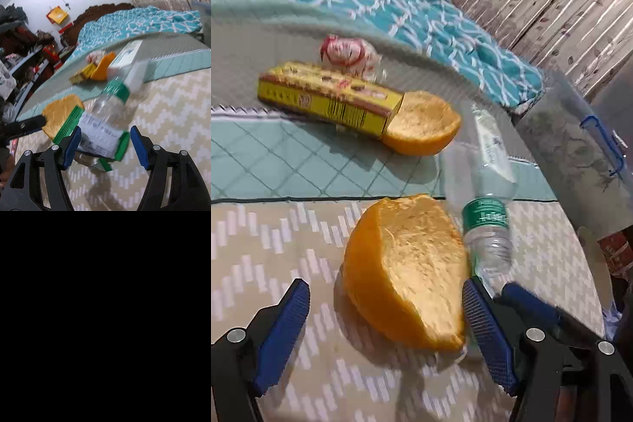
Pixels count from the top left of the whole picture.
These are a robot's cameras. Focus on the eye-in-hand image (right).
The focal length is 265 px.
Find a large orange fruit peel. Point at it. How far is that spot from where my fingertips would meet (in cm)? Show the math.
Where the fingertips would meet: at (387, 286), depth ~ 13.1 cm
Large orange fruit peel: at (407, 277), depth ~ 12.4 cm
Ahead = object depth - fingertip depth = 12.4 - 13.1 = -0.7 cm
Right of the fingertips ~ 0.9 cm
Down from the fingertips ~ -0.6 cm
Straight-line distance = sqrt(ahead**2 + right**2 + down**2) = sqrt((-0.7)**2 + 0.9**2 + (-0.6)**2) = 1.3 cm
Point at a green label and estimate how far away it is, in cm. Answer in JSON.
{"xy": [486, 225], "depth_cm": 19.6}
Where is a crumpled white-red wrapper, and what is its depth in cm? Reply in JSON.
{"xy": [348, 53], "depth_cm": 23.3}
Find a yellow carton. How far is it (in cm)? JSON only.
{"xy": [326, 100], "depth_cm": 18.8}
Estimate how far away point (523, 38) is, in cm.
104.1
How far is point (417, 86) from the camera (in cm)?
37.3
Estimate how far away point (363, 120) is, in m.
0.194
